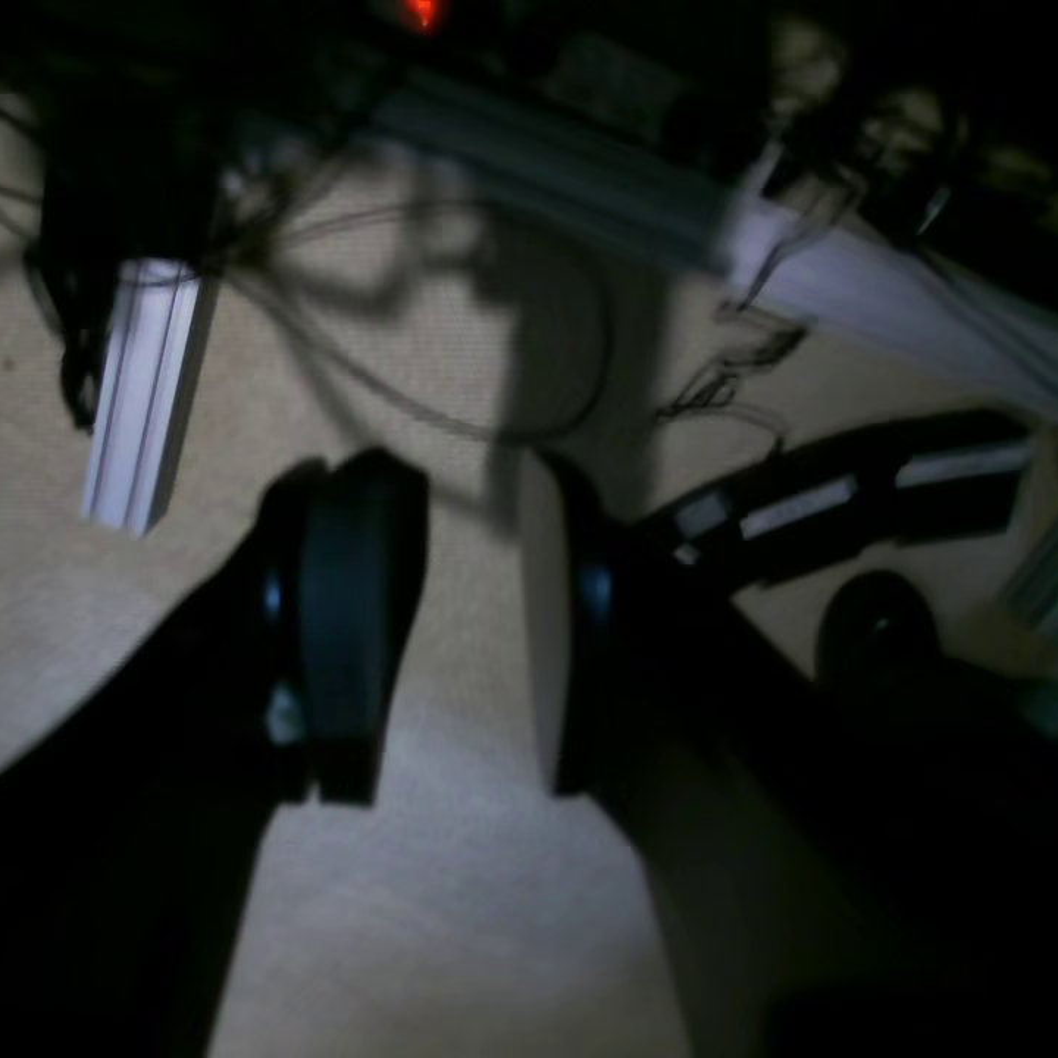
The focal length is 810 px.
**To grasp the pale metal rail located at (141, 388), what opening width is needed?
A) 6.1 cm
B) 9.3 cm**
A) 6.1 cm

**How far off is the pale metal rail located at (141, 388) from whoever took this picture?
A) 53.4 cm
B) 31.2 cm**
A) 53.4 cm

